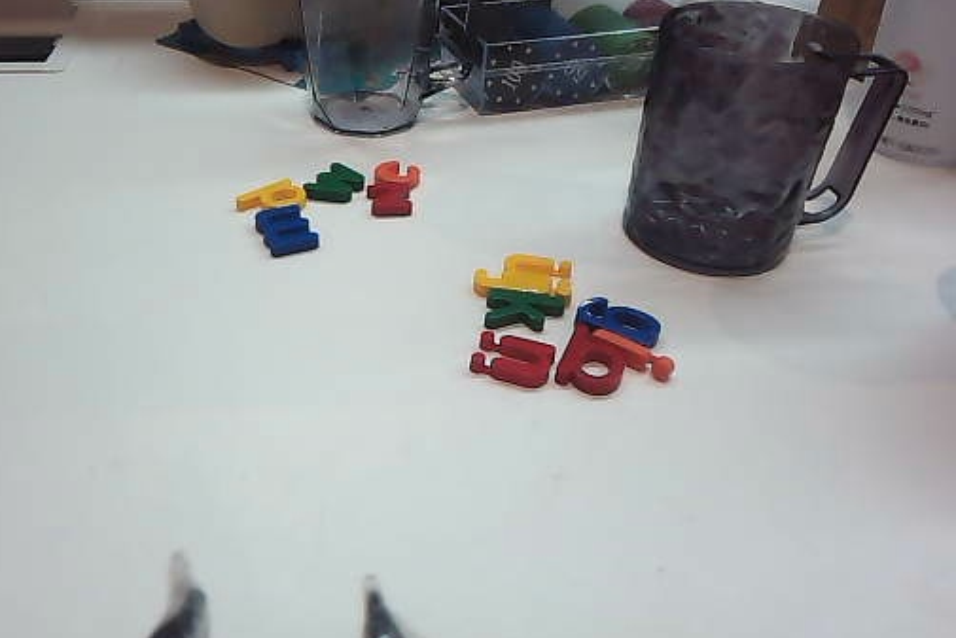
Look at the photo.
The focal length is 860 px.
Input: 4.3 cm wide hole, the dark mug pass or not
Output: Nope.
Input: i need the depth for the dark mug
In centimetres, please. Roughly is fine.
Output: Around 34 cm.
